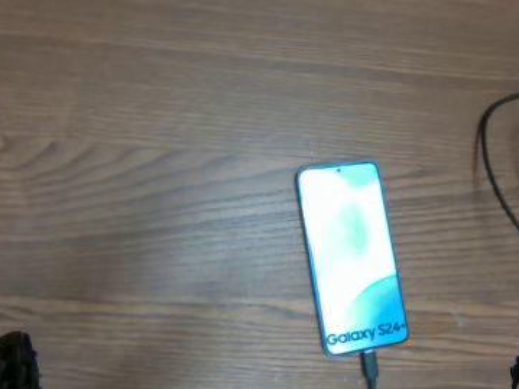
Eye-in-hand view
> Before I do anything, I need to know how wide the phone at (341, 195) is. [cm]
7.5
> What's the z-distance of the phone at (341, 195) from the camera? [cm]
40.3
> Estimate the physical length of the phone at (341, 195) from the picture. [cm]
15.7
